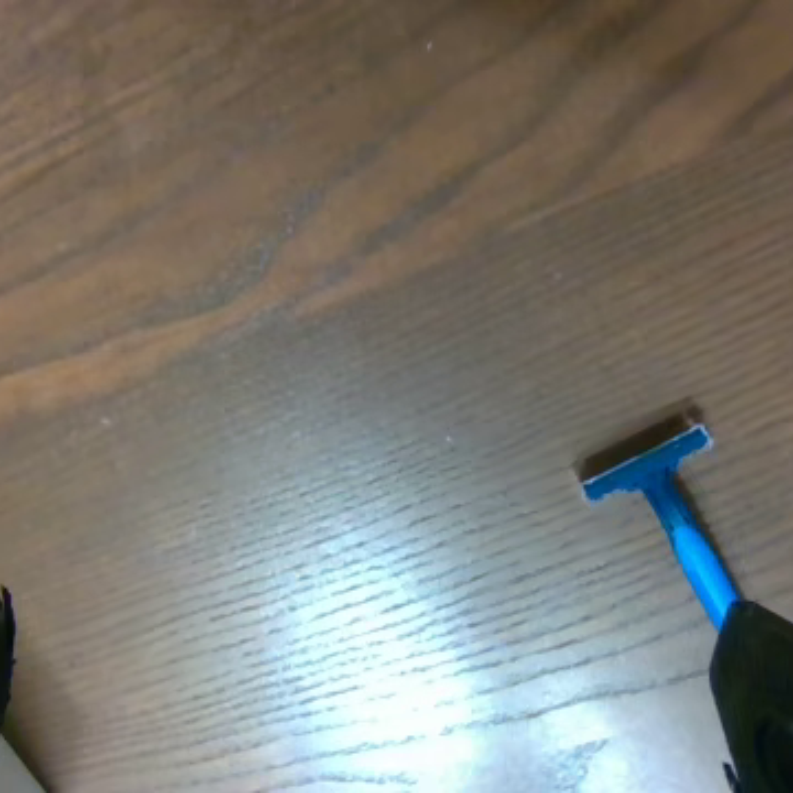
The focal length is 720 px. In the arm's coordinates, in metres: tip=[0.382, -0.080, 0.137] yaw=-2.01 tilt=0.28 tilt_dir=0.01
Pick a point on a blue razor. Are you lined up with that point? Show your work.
Blue razor: at (637, 465)
Spot straight below the gripper: (415, 418)
Gap right in the picture ≈ 0.071 m
Gap up in the picture ≈ -0.012 m
Picture right, in the arm's axes = (cos(yaw), sin(yaw)) = (cos(-2.01), sin(-2.01)) = (-0.425, -0.905)
Picture up, in the arm's axes = (-sin(yaw), cos(yaw)) = (0.905, -0.425)
Move = gap right × picture right + gap up × picture up = 0.071 × (-0.425, -0.905) + (-0.012) × (0.905, -0.425) = (-0.041, -0.059) m
Target = tip + move = (0.382, -0.080) + (-0.041, -0.059) = (0.341, -0.139) m
Length of the move = √((-0.041)² + (-0.059)²) = 0.072 m
Lined up (within 0.02 m)? 0.072 ≥ 0.02, so no
